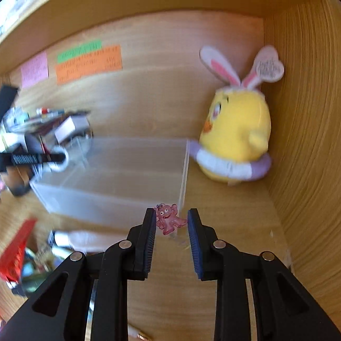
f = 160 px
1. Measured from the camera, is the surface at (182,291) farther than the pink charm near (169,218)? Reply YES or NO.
YES
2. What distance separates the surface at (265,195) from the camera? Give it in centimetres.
27.1
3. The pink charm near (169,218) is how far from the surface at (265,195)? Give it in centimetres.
23.3
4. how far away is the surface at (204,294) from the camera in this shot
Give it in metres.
0.146
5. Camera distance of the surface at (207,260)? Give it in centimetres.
6.6
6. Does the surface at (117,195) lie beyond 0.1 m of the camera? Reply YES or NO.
YES
